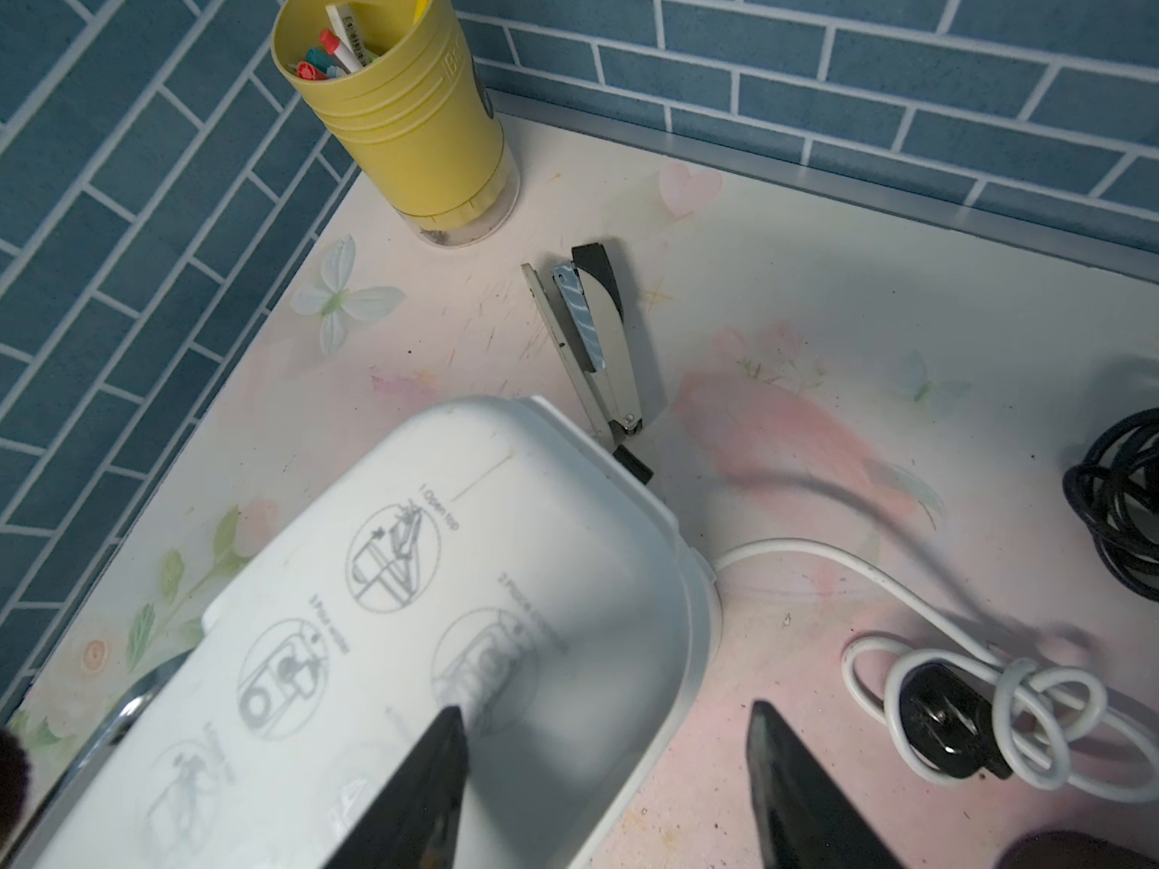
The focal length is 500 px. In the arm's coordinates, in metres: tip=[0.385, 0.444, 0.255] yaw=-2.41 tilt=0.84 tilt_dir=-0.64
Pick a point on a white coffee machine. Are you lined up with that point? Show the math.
White coffee machine: at (428, 639)
Going straight down, the gripper lands at: (600, 723)
Offset right in the image ≈ -0.037 m
Offset up in the image ≈ 0.013 m
Image right, in the arm's axes = (cos(yaw), sin(yaw)) = (cos(-2.41), sin(-2.41)) = (-0.744, -0.668)
Image up, in the arm's axes = (-sin(yaw), cos(yaw)) = (0.668, -0.744)
Move = offset right × image right + offset up × image up = -0.037 × (-0.744, -0.668) + 0.013 × (0.668, -0.744) = (0.036, 0.015) m
New position = tip + move = (0.385, 0.444) + (0.036, 0.015) = (0.421, 0.459) m
Length of the move = √(0.036² + 0.015²) = 0.039 m
Lined up (within 0.02 m)? 0.039 ≥ 0.02, so no
